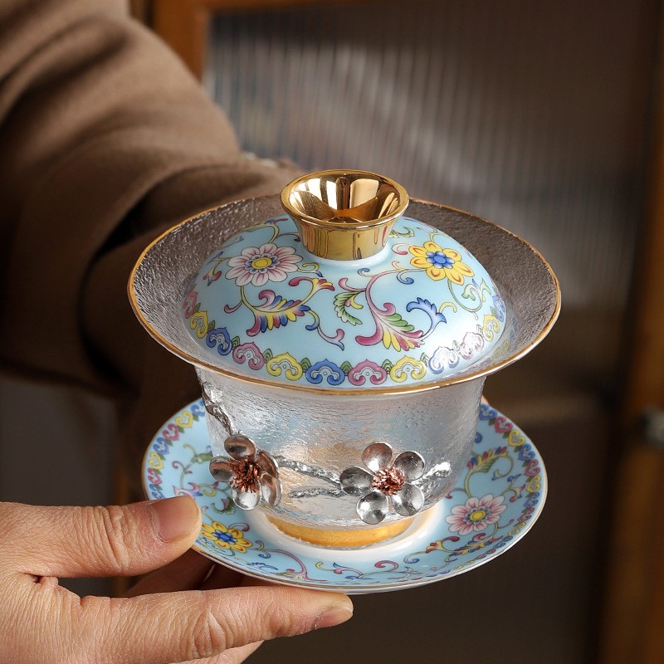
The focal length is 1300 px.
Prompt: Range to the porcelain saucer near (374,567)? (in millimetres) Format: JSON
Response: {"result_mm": 346}

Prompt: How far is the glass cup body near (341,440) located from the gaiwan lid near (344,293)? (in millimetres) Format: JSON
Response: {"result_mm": 37}

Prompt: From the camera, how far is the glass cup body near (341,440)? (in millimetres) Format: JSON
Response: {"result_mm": 327}

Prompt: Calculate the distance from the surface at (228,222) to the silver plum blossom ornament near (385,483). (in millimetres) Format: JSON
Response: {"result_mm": 102}

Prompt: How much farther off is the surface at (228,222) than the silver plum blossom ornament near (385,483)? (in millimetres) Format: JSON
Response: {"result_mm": 59}

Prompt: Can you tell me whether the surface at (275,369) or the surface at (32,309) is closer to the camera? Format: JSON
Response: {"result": "surface at (275,369)"}

